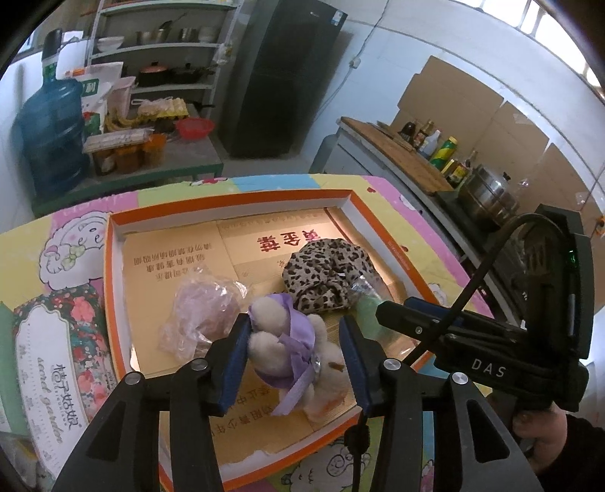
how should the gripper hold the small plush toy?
Close gently around its soft body and avoid snagging the ribbon.
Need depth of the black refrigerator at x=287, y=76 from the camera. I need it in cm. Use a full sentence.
The black refrigerator at x=287, y=76 is at a depth of 136.5 cm.
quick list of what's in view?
A plush toy, a leopard-print scrunchie, crumpled plastic and a box lid on a patterned cloth, with a water jug, shelves, a fridge and a kitchen counter behind.
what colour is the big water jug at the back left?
Translucent blue
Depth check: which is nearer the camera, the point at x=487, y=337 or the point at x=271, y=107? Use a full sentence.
Of the point at x=487, y=337 and the point at x=271, y=107, the camera is closer to the point at x=487, y=337.
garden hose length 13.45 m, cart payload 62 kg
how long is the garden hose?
13.45 m
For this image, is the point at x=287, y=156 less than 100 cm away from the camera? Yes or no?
No
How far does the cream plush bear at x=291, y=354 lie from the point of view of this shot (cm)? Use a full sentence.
The depth at the cream plush bear at x=291, y=354 is 10.9 cm.
